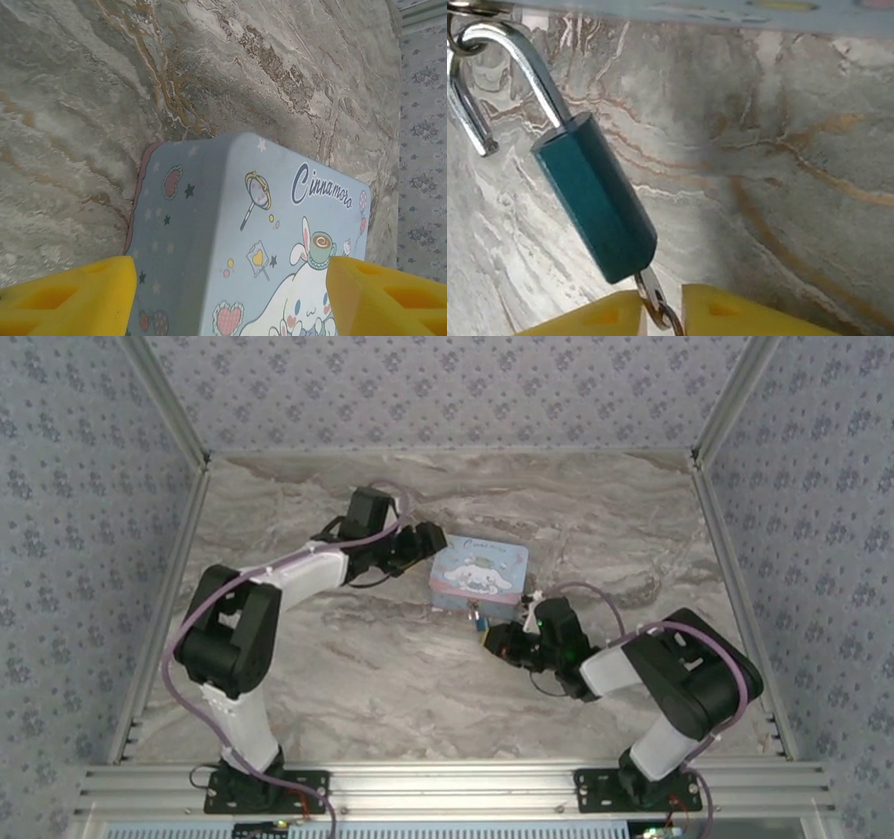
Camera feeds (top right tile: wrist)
Looking at the padlock near (591, 194) and the key near (653, 291), the one closer to the robot's fingers is the key.
